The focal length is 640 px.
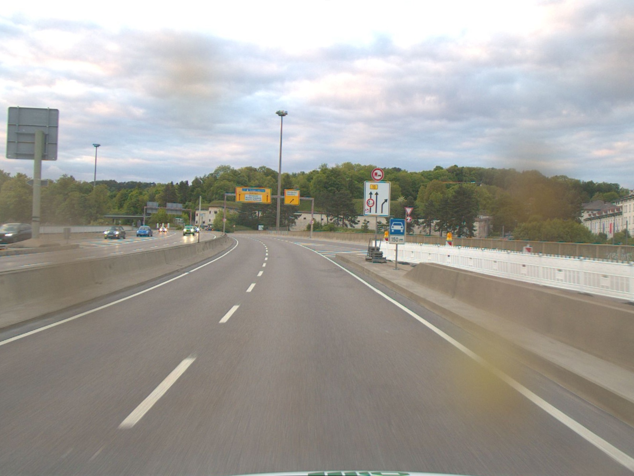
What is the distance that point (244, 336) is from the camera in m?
9.83

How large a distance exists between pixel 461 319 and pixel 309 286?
8.87 meters

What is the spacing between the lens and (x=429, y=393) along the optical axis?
6.41 m

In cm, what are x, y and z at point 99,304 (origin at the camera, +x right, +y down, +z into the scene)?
(-486, 141, 1437)

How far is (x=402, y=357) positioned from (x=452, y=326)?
3.02 meters

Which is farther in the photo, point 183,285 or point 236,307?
point 183,285

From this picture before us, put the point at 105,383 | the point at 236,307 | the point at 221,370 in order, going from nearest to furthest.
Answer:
1. the point at 105,383
2. the point at 221,370
3. the point at 236,307

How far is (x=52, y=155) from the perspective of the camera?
3938cm

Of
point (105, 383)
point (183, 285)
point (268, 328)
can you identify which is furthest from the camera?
point (183, 285)

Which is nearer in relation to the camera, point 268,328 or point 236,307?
point 268,328

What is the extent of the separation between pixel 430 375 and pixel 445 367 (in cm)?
51

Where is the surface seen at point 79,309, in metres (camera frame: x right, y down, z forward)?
(-4.91, 1.41, 13.29)

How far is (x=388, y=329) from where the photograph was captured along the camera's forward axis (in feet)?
35.0

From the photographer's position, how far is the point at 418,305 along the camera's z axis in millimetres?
14345

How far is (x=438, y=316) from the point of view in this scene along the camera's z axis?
12.3 metres

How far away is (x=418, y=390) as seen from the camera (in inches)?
256

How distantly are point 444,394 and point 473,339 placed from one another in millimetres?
3371

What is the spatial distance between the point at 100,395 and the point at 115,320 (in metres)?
5.61

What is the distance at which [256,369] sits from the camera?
7497 mm

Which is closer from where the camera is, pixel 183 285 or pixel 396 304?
pixel 396 304

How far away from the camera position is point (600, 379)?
20.1 ft

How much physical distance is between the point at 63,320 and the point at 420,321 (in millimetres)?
6412

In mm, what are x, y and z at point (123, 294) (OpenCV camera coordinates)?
(-5030, 1392, 16710)
